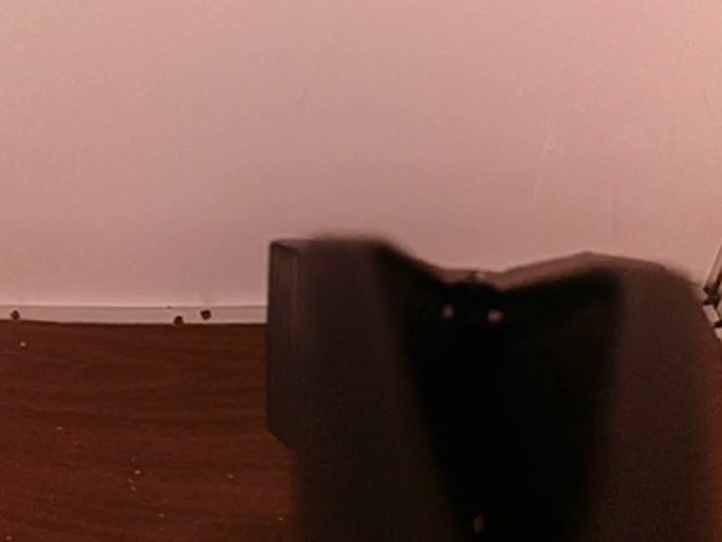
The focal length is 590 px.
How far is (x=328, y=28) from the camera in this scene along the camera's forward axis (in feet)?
1.19

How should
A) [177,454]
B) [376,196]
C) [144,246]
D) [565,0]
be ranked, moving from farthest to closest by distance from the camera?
[144,246] > [376,196] > [177,454] > [565,0]

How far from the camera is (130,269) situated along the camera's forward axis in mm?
492

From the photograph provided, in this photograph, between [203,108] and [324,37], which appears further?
[203,108]

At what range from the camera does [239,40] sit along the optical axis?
14.49 inches

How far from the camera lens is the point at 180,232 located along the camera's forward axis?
46.8cm

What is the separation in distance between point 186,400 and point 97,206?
0.563ft

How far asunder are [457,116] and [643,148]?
0.498ft

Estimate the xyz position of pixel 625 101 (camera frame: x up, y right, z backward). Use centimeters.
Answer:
(12.4, 19.4, -38.9)

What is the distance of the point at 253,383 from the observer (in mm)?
444

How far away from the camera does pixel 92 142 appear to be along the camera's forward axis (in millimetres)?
416

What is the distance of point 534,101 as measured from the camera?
15.46 inches

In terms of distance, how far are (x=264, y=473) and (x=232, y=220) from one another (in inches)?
7.69

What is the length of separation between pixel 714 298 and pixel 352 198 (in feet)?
1.19

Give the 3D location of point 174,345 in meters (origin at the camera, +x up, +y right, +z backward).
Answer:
(-0.063, -0.156, -0.474)

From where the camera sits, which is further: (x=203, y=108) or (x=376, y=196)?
(x=376, y=196)

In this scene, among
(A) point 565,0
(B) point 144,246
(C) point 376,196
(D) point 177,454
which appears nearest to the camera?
(A) point 565,0

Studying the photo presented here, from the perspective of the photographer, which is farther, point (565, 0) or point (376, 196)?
point (376, 196)

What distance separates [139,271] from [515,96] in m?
0.34

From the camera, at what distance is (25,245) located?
47.7 cm

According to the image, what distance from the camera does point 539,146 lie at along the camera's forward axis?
1.361 feet

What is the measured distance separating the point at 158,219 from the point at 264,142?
0.379ft

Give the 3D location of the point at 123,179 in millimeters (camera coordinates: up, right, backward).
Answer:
(69, -188, -436)
